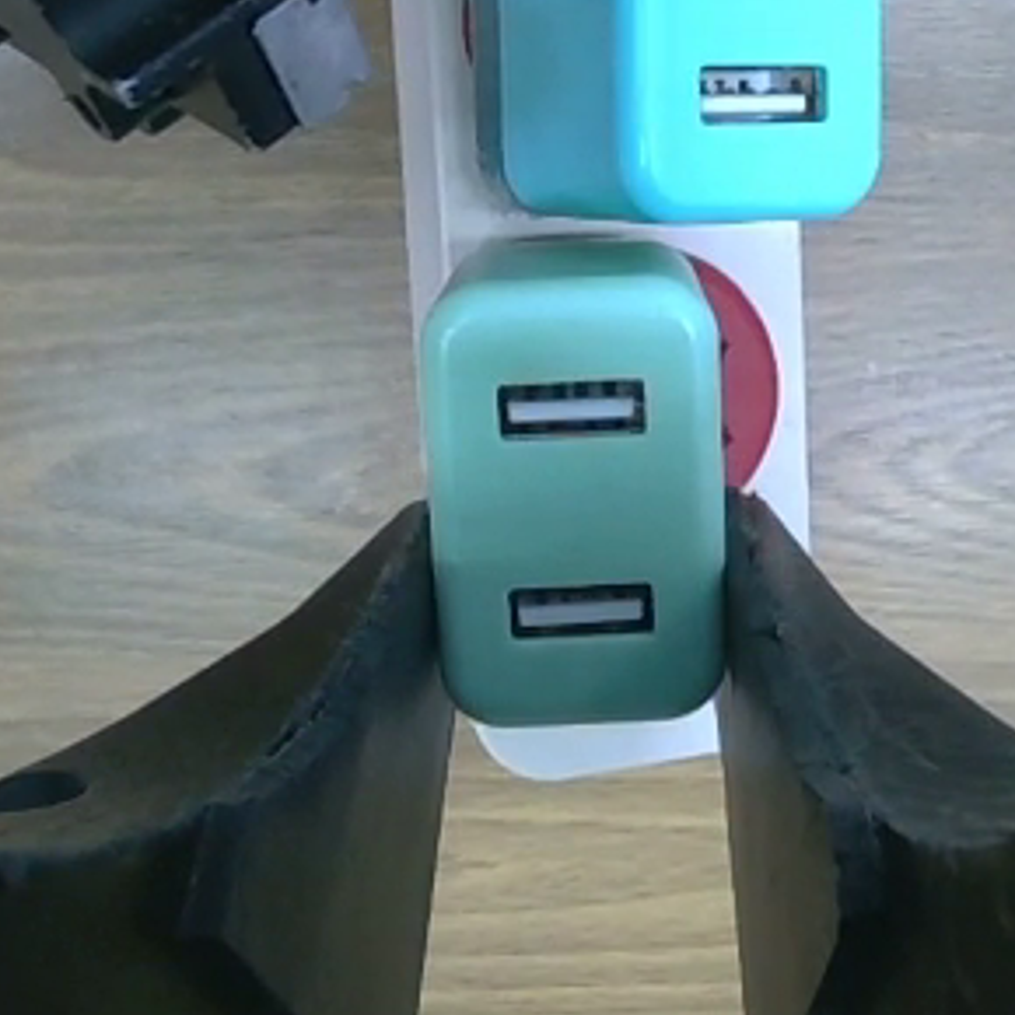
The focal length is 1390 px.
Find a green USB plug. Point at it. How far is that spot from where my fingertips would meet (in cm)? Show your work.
Where the fingertips would meet: at (588, 536), depth ≈ 14.9 cm
Green USB plug: at (572, 383), depth ≈ 12.5 cm
Forward = object depth − fingertip depth = 12.5 − 14.9 = -2.4 cm
Right of the fingertips ≈ -0.1 cm
Down from the fingertips ≈ -1.7 cm
Distance = √(forward² + right² + down²) = √((-2.4)² + (-0.1)² + (-1.7)²) = 2.9 cm
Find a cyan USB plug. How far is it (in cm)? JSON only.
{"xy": [680, 64], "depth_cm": 12.2}
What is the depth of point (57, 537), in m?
0.231
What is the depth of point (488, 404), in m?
0.125
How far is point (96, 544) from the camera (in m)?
0.231
